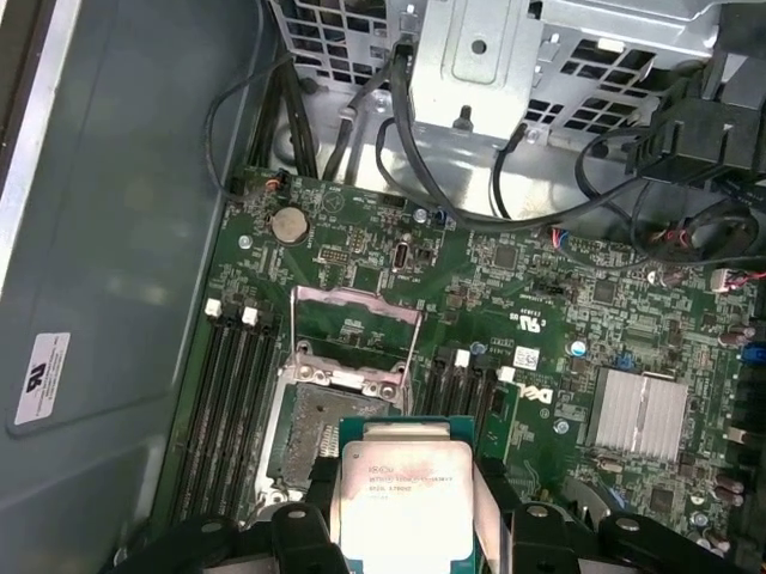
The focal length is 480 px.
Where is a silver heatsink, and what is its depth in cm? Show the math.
Location: (639, 409)
Edge pixels: (593, 405), (682, 423)
Size in the image = sqrt((682 - 593)**2 + (423 - 405)**2) = 91 px
Physical size ~ 4.7 cm
Distance = focal length * physical size / size in the image = 480 * 4.7 / 91 = 24.8 cm
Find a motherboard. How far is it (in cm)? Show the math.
Location: (594, 377)
Edge pixels: (191, 349), (735, 385)
Size in the image = sqrt((735 - 191)**2 + (385 - 349)**2) = 545 px
Physical size ~ 30.3 cm
Distance = focal length * physical size / size in the image = 480 * 30.3 / 545 = 26.7 cm
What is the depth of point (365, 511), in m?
0.155
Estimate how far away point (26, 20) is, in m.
0.125
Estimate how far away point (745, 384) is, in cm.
25.8
